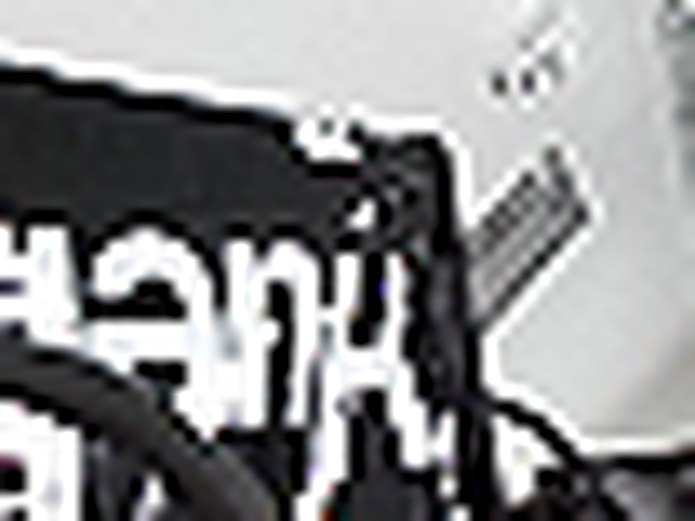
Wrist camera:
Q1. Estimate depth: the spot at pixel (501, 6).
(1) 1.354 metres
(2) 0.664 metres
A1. 1

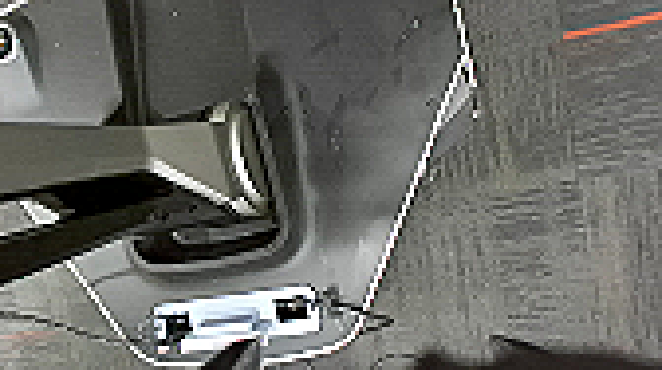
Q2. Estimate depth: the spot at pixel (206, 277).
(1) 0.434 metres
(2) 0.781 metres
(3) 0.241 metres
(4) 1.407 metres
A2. 1

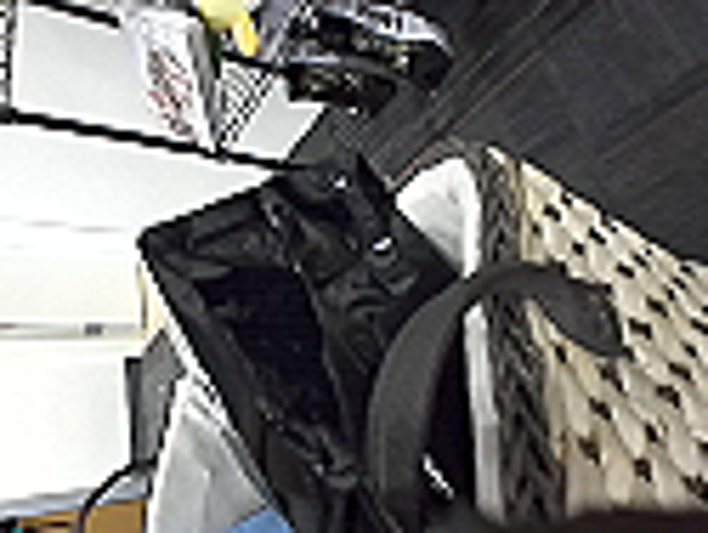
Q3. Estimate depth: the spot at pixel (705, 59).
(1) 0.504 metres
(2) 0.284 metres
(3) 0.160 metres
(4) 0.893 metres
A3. 4

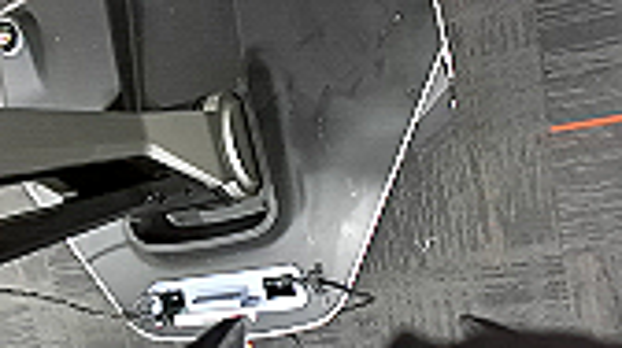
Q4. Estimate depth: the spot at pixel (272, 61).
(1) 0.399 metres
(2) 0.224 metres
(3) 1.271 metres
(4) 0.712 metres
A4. 1

